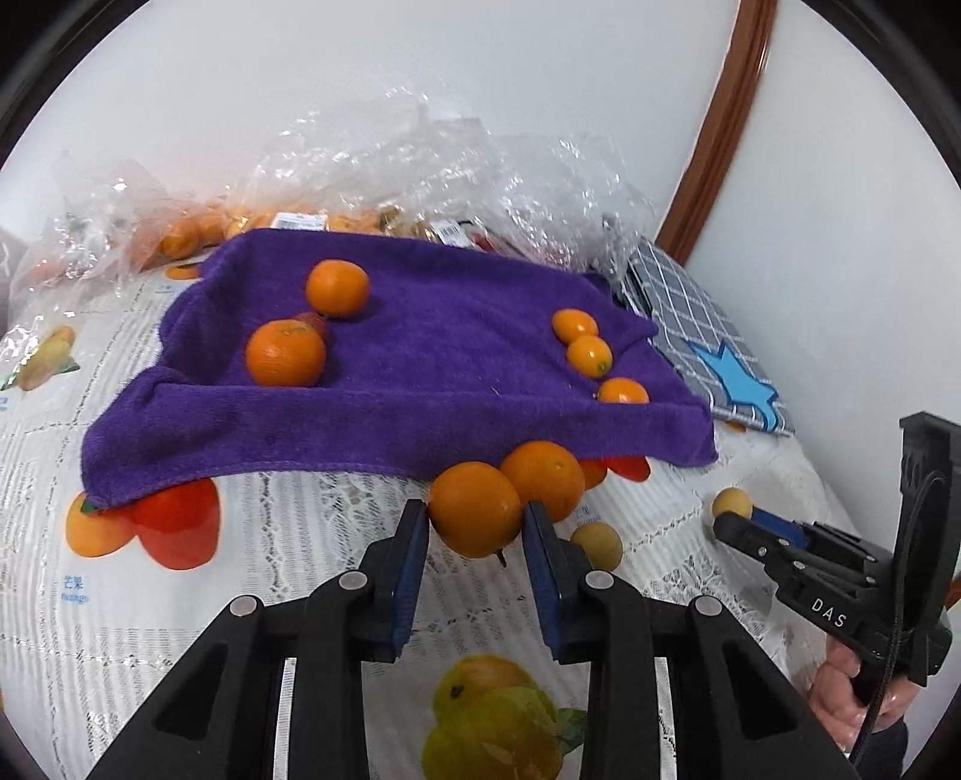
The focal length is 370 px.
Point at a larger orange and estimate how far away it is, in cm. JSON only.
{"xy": [475, 513], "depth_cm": 11.0}
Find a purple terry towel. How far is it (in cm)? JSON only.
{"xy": [451, 366], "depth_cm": 23.1}
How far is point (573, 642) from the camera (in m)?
0.06
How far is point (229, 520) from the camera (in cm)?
12.2
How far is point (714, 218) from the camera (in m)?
0.53
